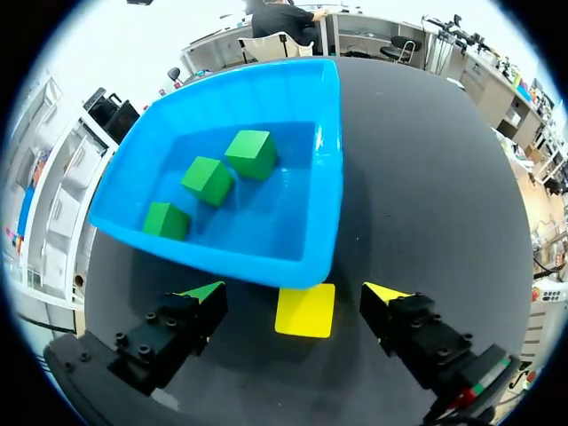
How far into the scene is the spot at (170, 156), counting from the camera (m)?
0.201
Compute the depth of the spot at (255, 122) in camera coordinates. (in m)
0.190
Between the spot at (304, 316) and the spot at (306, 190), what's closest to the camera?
spot at (304, 316)
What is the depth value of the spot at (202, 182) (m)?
0.130
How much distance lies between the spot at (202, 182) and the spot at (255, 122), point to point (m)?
0.104
